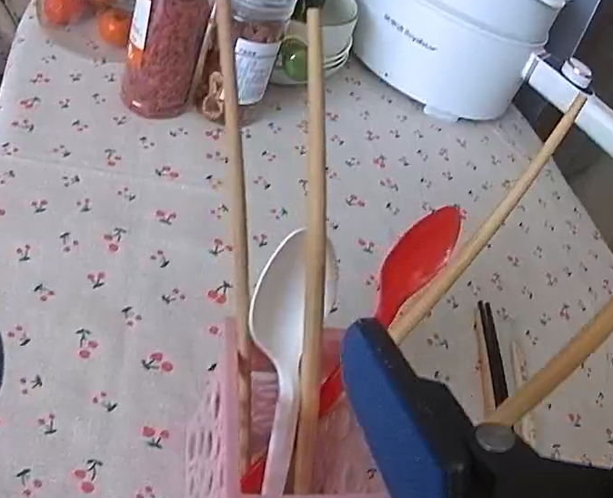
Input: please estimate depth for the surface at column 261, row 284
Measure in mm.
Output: 195 mm
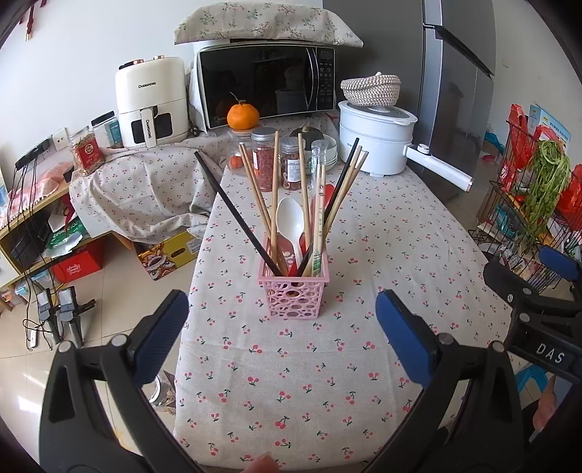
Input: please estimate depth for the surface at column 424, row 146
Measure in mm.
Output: 465 mm
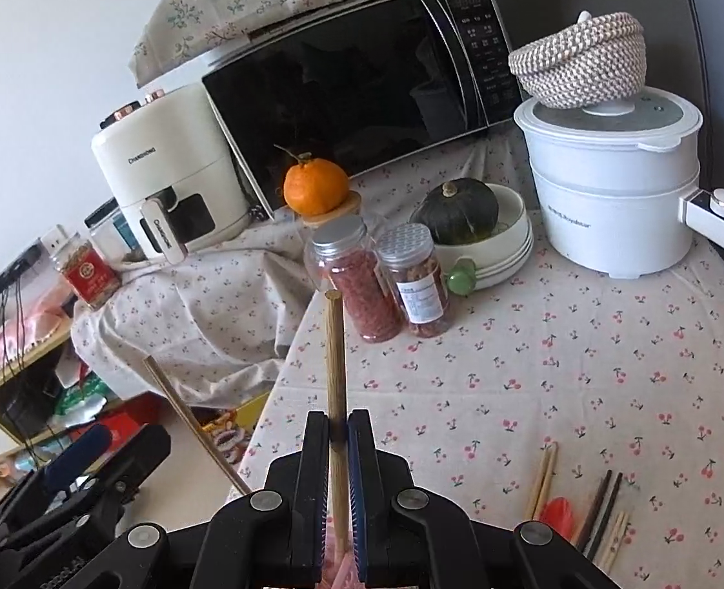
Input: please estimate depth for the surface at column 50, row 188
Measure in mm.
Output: 756 mm
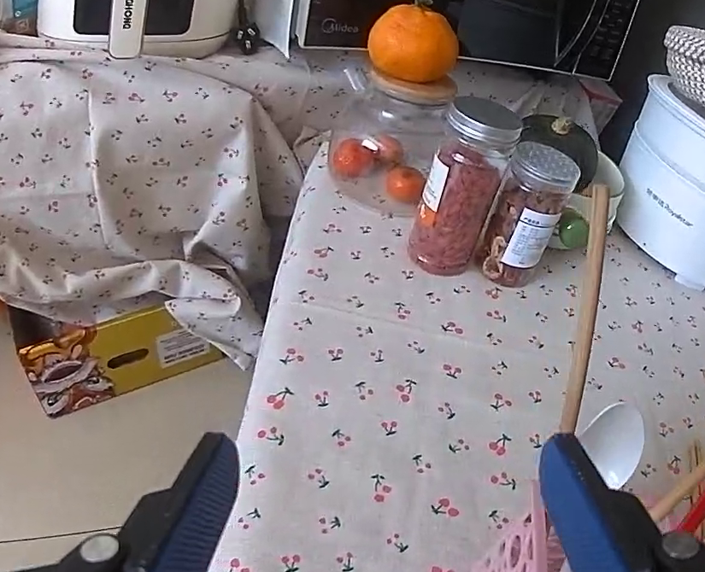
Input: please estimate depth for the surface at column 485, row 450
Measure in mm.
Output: 326 mm
